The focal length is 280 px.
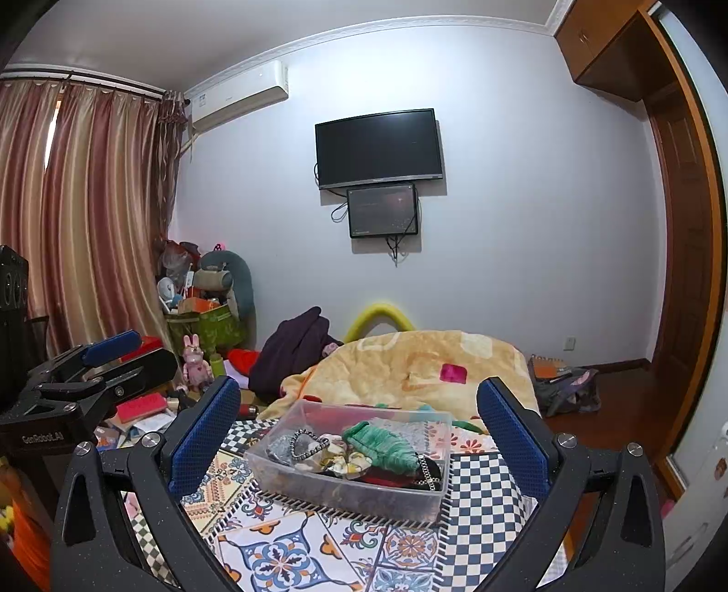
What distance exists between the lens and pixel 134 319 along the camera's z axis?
1435 mm

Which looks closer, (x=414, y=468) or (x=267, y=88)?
(x=414, y=468)

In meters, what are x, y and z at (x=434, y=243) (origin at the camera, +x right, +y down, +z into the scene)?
(0.407, -0.305, 1.595)

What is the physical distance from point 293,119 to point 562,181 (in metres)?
1.771

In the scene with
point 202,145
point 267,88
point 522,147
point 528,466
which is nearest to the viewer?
point 528,466

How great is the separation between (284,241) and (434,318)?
108.3 cm

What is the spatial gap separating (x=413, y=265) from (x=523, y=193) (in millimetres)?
818

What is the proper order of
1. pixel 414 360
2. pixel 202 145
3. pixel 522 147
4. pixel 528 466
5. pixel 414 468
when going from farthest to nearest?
pixel 202 145, pixel 522 147, pixel 414 360, pixel 414 468, pixel 528 466

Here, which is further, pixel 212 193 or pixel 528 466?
pixel 212 193

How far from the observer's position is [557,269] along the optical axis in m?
1.438

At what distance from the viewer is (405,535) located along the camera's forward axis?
0.248m

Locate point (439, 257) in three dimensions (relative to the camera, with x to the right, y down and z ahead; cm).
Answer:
(44.0, -22.6, 160.5)

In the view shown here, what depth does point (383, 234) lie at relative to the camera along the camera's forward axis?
1.581 metres

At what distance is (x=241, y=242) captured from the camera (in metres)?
1.880

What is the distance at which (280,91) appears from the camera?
1499 millimetres

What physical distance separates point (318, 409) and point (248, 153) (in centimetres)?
190.8

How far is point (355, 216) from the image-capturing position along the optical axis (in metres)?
1.591

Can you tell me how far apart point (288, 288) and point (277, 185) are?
70.6 centimetres

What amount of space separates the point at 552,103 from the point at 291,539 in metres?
2.228

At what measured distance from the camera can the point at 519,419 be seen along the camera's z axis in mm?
87

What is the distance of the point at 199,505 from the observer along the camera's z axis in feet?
0.915

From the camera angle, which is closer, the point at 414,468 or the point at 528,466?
the point at 528,466

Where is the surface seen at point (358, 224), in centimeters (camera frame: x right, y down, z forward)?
(-2.8, -40.9, 159.7)
